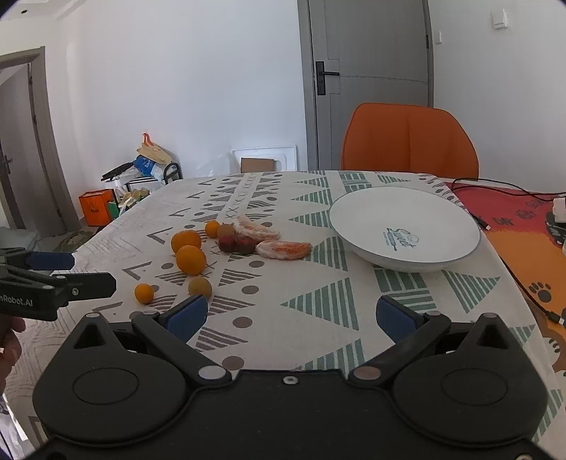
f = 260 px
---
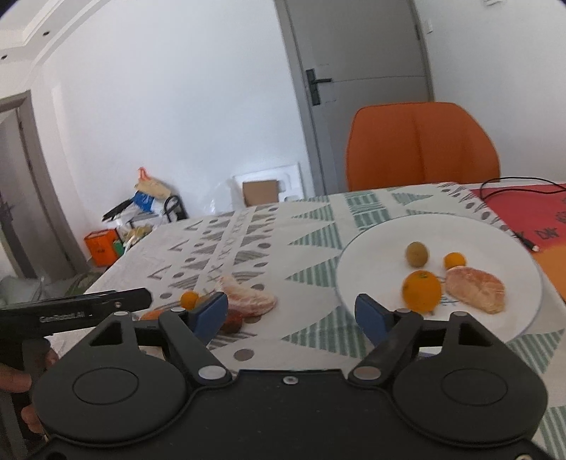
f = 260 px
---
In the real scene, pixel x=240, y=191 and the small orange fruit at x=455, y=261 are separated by 165 centimeters, point to point.
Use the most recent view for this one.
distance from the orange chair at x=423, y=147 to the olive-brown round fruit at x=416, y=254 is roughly 56 centimeters
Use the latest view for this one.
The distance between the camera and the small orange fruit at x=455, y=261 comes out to 23 centimeters.
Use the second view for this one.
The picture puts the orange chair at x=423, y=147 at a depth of 68 centimeters.
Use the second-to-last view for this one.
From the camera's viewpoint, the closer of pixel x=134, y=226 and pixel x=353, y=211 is pixel x=353, y=211.
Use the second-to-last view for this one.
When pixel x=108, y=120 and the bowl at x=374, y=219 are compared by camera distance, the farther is pixel x=108, y=120.
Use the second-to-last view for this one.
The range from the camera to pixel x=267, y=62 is 148 centimeters.
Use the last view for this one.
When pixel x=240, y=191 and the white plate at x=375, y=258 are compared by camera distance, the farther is pixel x=240, y=191.
